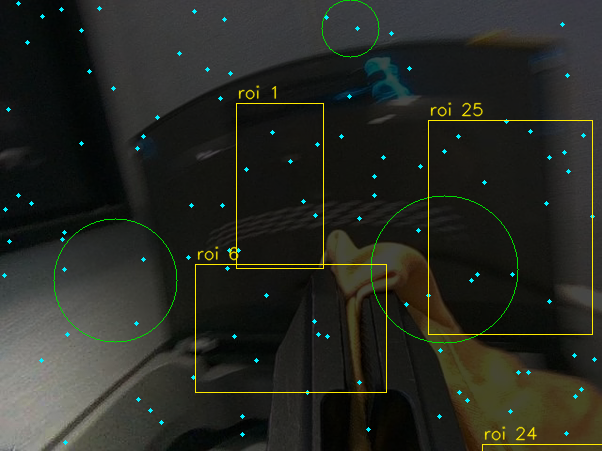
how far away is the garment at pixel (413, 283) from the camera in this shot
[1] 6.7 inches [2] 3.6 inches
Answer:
[2]
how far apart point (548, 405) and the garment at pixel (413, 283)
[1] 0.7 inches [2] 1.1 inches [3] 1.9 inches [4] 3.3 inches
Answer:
[3]
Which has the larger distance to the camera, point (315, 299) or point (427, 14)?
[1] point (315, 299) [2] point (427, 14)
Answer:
[2]
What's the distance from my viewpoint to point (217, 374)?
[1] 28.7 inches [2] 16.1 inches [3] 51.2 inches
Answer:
[2]
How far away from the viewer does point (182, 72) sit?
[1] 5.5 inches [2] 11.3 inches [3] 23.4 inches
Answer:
[3]
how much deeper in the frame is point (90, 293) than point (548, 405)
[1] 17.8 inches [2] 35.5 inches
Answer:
[1]
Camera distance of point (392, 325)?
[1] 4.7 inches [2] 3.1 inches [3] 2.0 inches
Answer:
[2]
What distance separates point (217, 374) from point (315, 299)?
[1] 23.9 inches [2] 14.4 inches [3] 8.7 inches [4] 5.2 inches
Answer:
[2]
